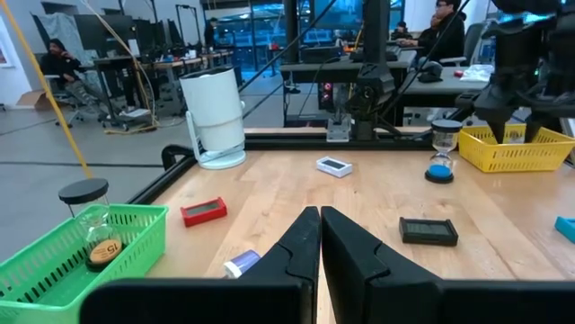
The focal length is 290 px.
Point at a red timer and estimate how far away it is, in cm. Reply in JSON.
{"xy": [208, 211], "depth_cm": 42.3}
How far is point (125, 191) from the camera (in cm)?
230.0
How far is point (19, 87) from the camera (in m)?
5.052
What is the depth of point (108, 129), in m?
3.852
